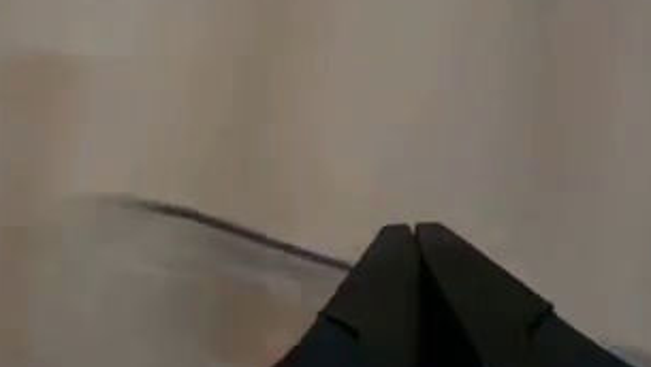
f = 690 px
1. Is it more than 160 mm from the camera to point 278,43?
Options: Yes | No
Yes
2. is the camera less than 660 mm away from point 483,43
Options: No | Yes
Yes
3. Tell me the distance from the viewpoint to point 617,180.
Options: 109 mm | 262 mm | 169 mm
262 mm
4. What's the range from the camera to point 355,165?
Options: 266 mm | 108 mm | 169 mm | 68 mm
266 mm
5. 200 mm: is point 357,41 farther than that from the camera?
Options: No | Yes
Yes
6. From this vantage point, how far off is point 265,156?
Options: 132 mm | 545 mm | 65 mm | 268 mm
268 mm
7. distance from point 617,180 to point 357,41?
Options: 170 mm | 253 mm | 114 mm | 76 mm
114 mm
